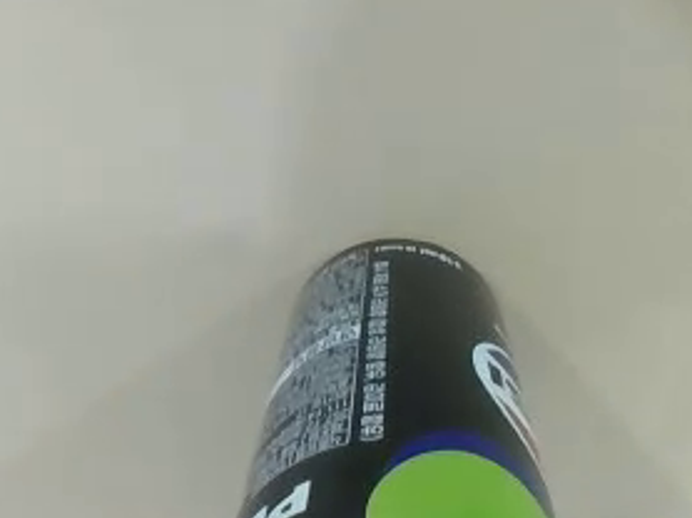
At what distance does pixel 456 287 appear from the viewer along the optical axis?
0.202 metres

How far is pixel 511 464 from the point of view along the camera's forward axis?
0.135m

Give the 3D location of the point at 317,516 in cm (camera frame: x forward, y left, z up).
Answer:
(11.9, 0.4, -3.5)

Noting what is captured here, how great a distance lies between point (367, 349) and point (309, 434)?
0.085 feet

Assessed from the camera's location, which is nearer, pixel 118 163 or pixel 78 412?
pixel 118 163

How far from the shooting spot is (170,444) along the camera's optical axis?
0.835ft

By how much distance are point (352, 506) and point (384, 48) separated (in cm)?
13.0

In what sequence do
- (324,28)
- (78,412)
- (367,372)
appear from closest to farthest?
(367,372), (324,28), (78,412)

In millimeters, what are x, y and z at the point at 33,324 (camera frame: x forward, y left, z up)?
(244, 89, -17)

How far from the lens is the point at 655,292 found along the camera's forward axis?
23.3cm

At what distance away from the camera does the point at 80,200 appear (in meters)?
0.232

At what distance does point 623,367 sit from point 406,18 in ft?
0.365

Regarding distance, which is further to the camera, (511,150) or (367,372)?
(511,150)

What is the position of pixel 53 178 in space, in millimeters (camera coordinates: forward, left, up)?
(230, 77, 22)

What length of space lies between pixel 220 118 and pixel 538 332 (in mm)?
101

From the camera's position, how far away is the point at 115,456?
25.7 cm

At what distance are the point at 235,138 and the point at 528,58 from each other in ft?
0.248

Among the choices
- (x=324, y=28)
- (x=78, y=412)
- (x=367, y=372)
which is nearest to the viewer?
(x=367, y=372)

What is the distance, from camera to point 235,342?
0.243 metres

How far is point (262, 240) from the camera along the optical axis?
23.3cm

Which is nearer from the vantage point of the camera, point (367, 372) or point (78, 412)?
point (367, 372)

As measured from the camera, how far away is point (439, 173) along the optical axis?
22.5 cm

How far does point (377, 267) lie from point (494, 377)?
4.9 centimetres
